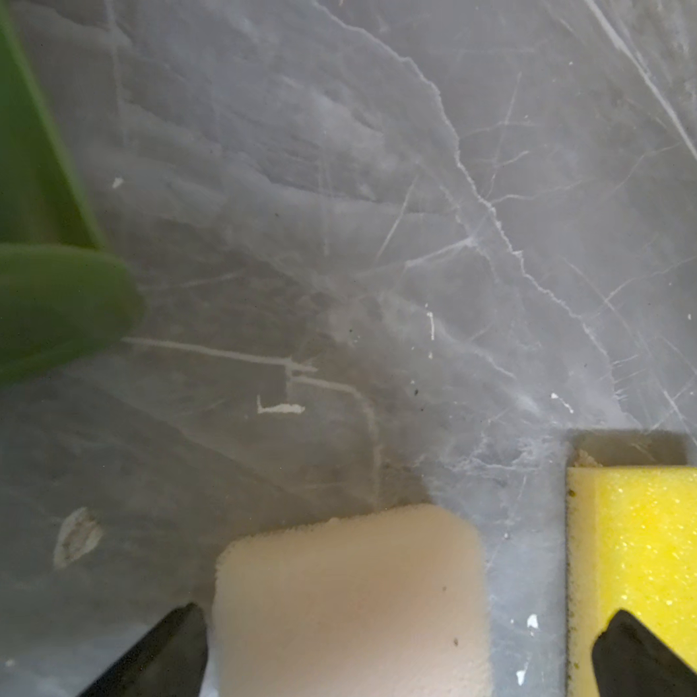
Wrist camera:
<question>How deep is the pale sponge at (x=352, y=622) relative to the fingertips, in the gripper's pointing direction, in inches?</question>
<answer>0.5</answer>
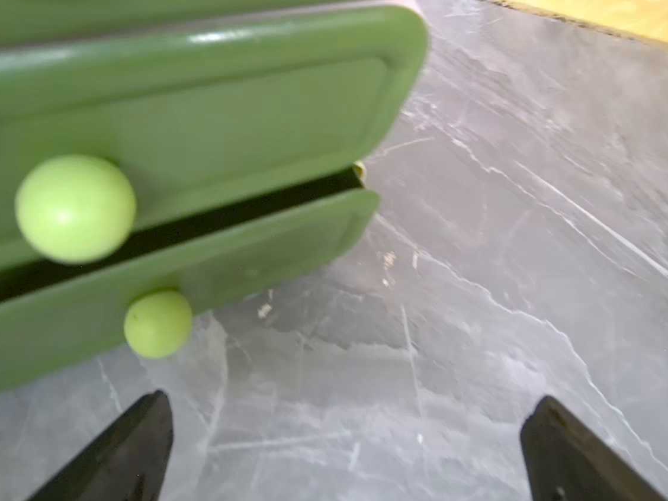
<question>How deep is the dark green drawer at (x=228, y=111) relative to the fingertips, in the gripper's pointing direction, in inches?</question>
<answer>1.4</answer>
